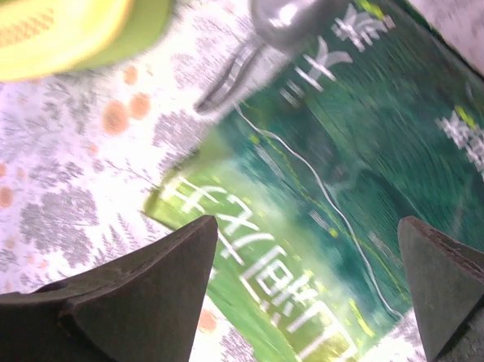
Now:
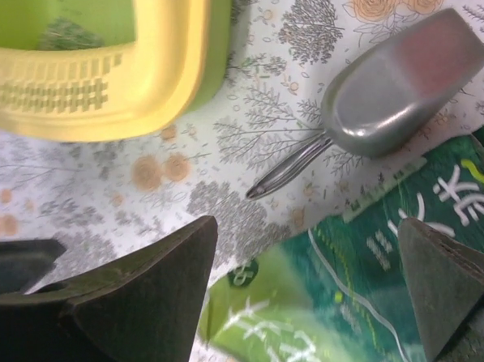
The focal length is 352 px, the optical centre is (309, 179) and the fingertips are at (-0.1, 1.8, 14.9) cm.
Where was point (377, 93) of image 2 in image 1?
out of view
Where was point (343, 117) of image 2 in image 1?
[266, 9]
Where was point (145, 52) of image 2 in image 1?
out of view
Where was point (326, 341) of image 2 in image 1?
[256, 197]
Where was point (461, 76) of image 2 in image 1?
out of view
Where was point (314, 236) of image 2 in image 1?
[241, 109]
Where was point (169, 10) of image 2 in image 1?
out of view
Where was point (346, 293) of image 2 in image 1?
[262, 135]
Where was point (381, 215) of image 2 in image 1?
[292, 67]
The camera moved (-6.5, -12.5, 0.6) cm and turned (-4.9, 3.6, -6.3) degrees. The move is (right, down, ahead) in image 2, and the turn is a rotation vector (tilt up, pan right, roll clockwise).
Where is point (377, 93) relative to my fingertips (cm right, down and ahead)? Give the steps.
Match in image 1: out of view, so can't triangulate
Estimated depth ≈ 26.3 cm
Right of the camera = (x - centre x) × depth / focal length = (377 - 309) × 26.3 / 352 = 5.1 cm
Down from the camera = (y - centre y) × depth / focal length = (93 - 179) × 26.3 / 352 = -6.4 cm
Offset = (right, down, depth) - fingertips = (5.1, -6.4, 26.3) - (-0.1, 1.8, 14.9) = (5.2, -8.2, 11.4) cm
If I closed now, would that point be between the fingertips? no
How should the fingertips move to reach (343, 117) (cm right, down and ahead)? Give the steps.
Match in image 1: (266, 9)
Lens distortion: small
Corrected for the turn = (266, 9) rotated by (4.9, -3.6, 6.3) degrees = (263, -37)
Parallax in y = -37 - 117 = -154 px
Pixels from centre = -37 - 179 = -216 px
Depth = (focal length × move down - pixels from centre × move ahead) / parallax = (352 × (-12.5) - (-216) × 0.6) / (-154) = (-4400 - (-129.6)) / (-154) = -4270.4 / (-154) = 27.7 cm
Right of the camera = (x - centre x) × depth / focal length = (343 - 309) × 27.7 / 352 = 2.7 cm
Down from the camera = (y - centre y) × depth / focal length = (117 - 179) × 27.7 / 352 = -4.9 cm
Offset = (right, down, depth) - fingertips = (2.7, -4.9, 27.7) - (-0.1, 1.8, 14.9) = (2.8, -6.7, 12.8) cm
If I closed now, would that point be between the fingertips? no
